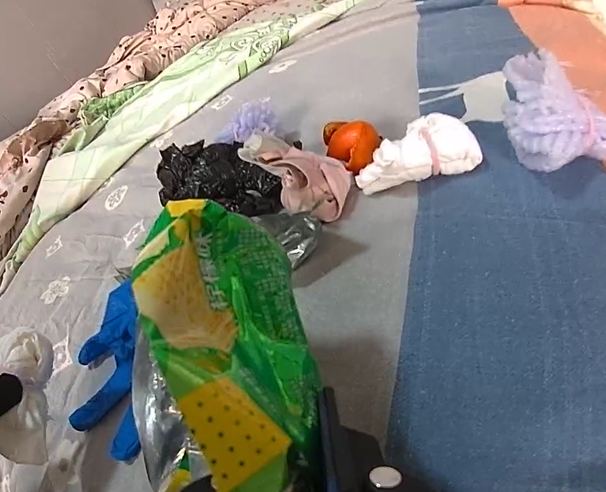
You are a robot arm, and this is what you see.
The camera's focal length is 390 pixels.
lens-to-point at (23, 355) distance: 17.7 cm
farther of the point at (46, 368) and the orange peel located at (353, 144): The orange peel located at (353, 144)
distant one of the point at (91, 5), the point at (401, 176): The point at (91, 5)
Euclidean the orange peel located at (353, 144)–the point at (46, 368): 25.8 cm
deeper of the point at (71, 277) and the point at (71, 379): The point at (71, 277)
